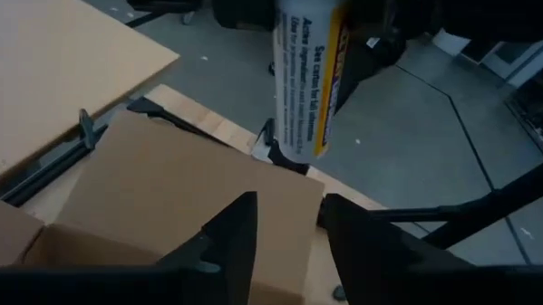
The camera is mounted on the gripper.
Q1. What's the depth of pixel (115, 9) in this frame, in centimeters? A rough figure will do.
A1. 241

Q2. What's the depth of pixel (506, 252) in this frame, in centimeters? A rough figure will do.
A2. 228

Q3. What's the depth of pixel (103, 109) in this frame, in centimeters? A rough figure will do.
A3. 68

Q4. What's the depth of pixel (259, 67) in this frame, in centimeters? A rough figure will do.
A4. 280

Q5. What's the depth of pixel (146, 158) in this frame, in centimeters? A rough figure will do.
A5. 36

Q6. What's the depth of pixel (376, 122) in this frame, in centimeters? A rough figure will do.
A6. 286

